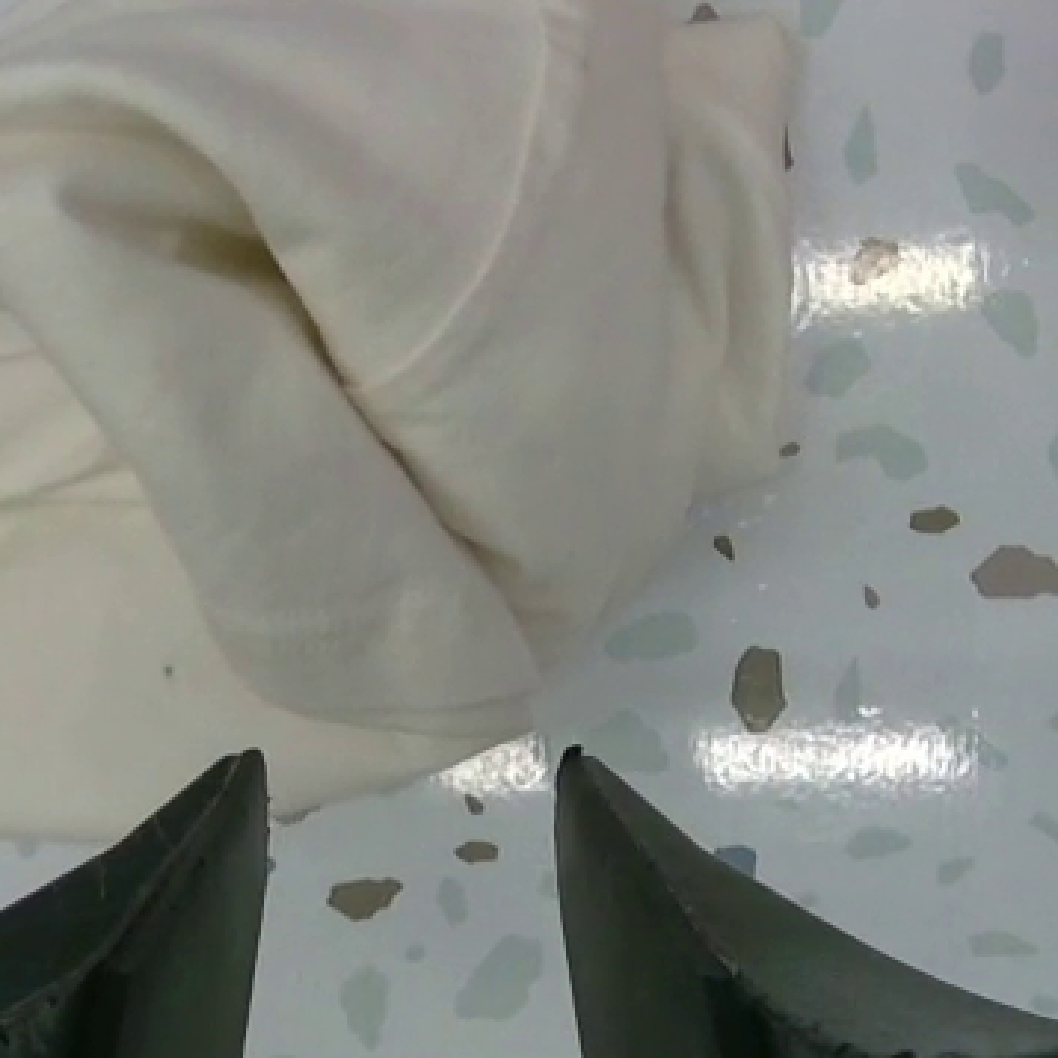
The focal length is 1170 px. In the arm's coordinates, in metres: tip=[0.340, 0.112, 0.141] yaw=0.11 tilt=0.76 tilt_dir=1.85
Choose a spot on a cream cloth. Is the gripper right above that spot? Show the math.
Cream cloth: pixel (297, 336)
Spot straight below the gripper: (455, 712)
Offset right in the image ≈ -0.019 m
Offset up in the image ≈ 0.058 m
Image right, in the arm's axes = (cos(yaw), sin(yaw)) = (cos(0.11), sin(0.11)) = (0.994, 0.110)
Image up, in the arm's axes = (-sin(yaw), cos(yaw)) = (-0.110, 0.994)
Move = offset right × image right + offset up × image up = -0.019 × (0.994, 0.110) + 0.058 × (-0.110, 0.994) = (-0.025, 0.056) m
New position = tip + move = (0.340, 0.112) + (-0.025, 0.056) = (0.315, 0.168) m
Length of the move = √((-0.025)² + 0.056²) = 0.061 m
Lined up (within 0.02 m)? 0.061 ≥ 0.02, so no
